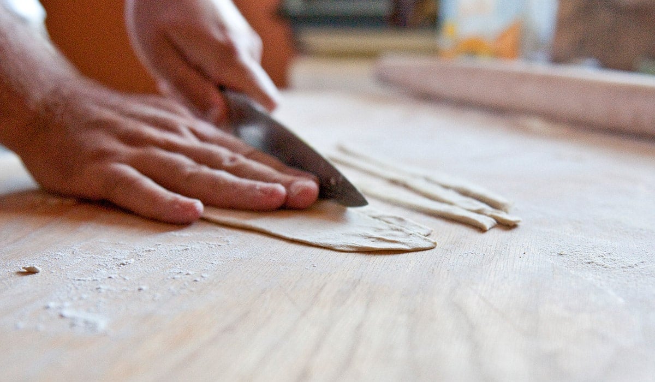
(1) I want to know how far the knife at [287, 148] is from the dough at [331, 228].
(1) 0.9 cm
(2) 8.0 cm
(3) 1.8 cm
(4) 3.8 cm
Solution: (2)
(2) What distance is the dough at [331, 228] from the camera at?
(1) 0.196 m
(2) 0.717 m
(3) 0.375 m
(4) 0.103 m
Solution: (3)
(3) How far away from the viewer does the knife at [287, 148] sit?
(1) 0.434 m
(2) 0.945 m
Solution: (1)
